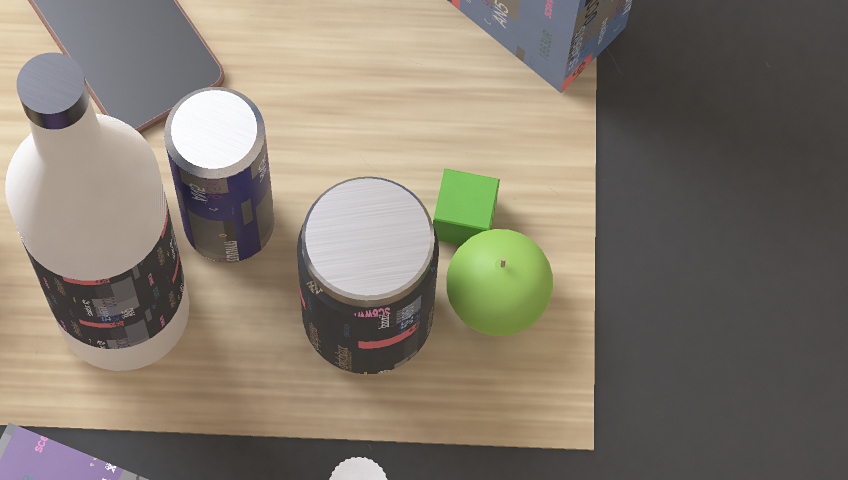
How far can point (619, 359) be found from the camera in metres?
1.213

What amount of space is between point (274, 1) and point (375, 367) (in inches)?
9.75

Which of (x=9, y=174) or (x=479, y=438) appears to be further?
(x=479, y=438)

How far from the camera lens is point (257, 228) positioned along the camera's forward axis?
3.910ft

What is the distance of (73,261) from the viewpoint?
103.6cm

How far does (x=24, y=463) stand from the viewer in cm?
116.6

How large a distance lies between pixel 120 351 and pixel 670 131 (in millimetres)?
353

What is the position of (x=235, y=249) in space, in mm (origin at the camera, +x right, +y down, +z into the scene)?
(-107, 5, 1203)

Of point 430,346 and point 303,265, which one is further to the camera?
point 430,346

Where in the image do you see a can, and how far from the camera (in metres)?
(221, 173), 1.104 metres

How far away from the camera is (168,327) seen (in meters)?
1.175

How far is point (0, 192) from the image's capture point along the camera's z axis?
1238 mm

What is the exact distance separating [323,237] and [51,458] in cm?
20.7

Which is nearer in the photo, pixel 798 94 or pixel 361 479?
pixel 361 479

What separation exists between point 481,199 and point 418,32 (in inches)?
5.18

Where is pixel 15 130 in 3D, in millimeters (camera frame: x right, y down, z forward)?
(-242, -65, 1253)

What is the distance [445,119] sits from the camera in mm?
1263

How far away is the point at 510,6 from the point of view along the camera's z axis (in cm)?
123.0

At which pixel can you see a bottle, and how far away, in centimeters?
(95, 222), 101.4 centimeters
